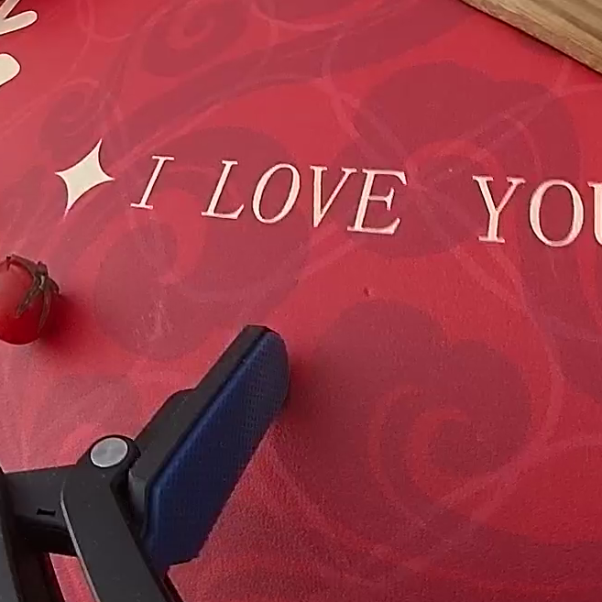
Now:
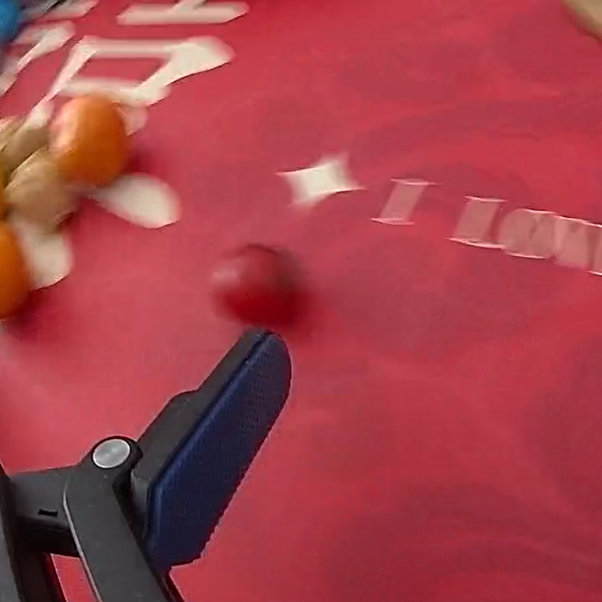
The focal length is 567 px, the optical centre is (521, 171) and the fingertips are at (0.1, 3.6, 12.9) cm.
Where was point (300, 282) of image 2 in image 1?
[58, 290]
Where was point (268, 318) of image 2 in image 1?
[29, 335]
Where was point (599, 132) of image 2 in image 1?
[366, 63]
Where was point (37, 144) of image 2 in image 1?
out of view
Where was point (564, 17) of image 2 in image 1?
out of view
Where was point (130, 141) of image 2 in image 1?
out of view
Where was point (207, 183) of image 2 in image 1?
out of view
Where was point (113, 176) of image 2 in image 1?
out of view
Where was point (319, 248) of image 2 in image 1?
[79, 249]
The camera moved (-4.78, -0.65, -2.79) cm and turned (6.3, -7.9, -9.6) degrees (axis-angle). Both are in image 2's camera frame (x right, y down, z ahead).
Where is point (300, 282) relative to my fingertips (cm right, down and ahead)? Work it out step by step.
In image 1: (58, 290)
Lens distortion: too large to triangulate
Depth by eye ≈ 16.0 cm
Right of the camera ≈ -6.7 cm
Down from the camera ≈ 3.4 cm
From the fingertips = (right, down, depth) - fingertips = (-6.7, 3.4, 16.0) - (0.1, 3.6, 12.9) = (-6.8, -0.2, 3.1) cm
Is that point where the fingertips would close? no
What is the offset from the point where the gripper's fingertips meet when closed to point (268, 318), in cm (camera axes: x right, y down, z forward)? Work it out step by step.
In image 1: (29, 335)
Lens distortion: too large to triangulate
Depth by eye ≈ 14.4 cm
Right of the camera ≈ -7.1 cm
Down from the camera ≈ 4.1 cm
From the fingertips = (right, down, depth) - fingertips = (-7.1, 4.1, 14.4) - (0.1, 3.6, 12.9) = (-7.2, 0.5, 1.5) cm
Is that point where the fingertips would close? no
